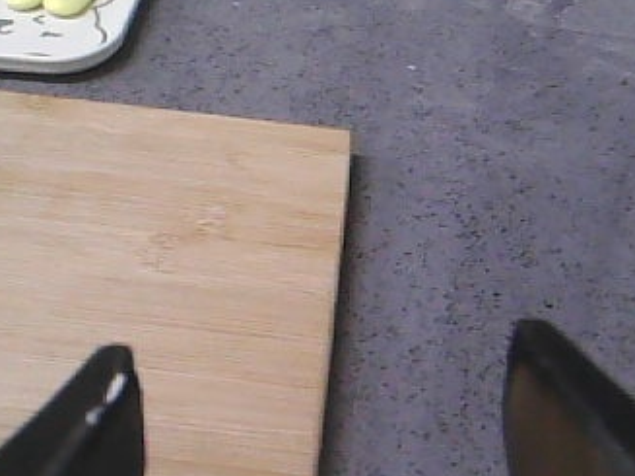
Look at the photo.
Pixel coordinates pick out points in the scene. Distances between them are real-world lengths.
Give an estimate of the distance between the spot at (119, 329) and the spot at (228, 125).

The straight-line distance between the spot at (119, 329) and the spot at (228, 125) is 12.8 centimeters.

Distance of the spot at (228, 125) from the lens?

From the lens, the spot at (228, 125) is about 43.0 centimeters away.

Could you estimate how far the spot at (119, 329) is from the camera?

The spot at (119, 329) appears at a camera distance of 33.5 centimeters.

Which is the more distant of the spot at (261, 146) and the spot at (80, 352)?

Comparing the spot at (261, 146) with the spot at (80, 352), the object at greater depth is the spot at (261, 146).

